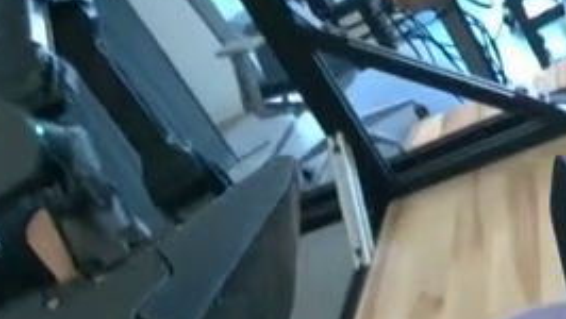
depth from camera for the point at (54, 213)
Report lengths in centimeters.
49.0 centimeters
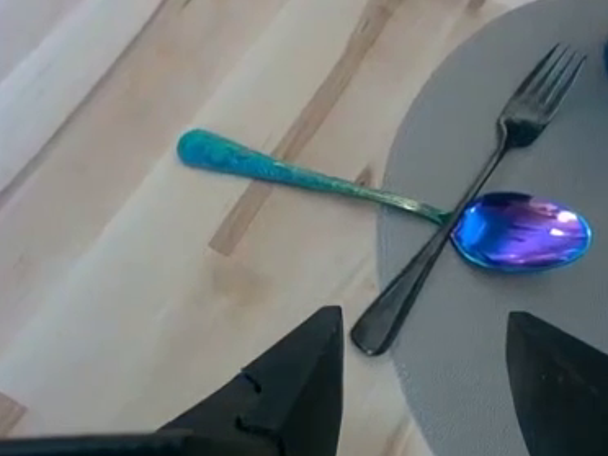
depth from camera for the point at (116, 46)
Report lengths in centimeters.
29.4 centimeters
